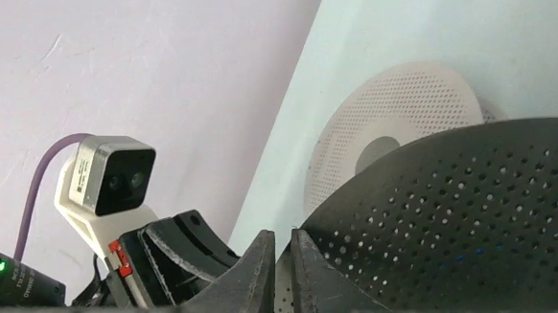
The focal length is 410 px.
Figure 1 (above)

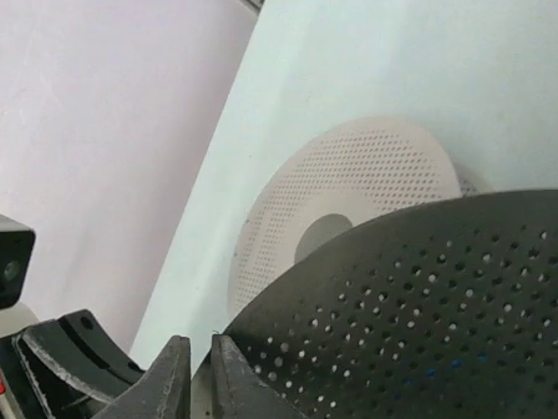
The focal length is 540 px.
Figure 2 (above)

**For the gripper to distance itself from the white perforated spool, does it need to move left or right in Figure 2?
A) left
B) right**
A

